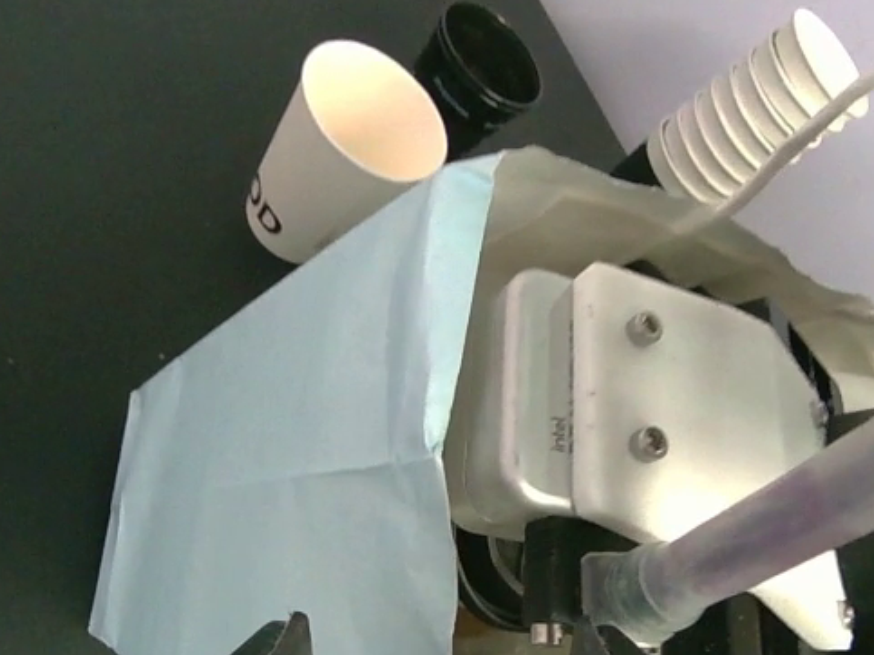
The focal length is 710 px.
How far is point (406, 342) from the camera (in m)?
0.13
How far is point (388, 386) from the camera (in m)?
0.13
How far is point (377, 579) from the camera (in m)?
0.13
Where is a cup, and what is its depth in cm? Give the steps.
Position in the image: (389, 145)
Edge pixels: (247, 197), (415, 81)
Span in the image = sqrt((415 - 247)**2 + (197 - 81)**2) = 204 px
True span ~ 11.9 cm
Depth = focal length * true span / span in the image = 710 * 11.9 / 204 = 41.4 cm
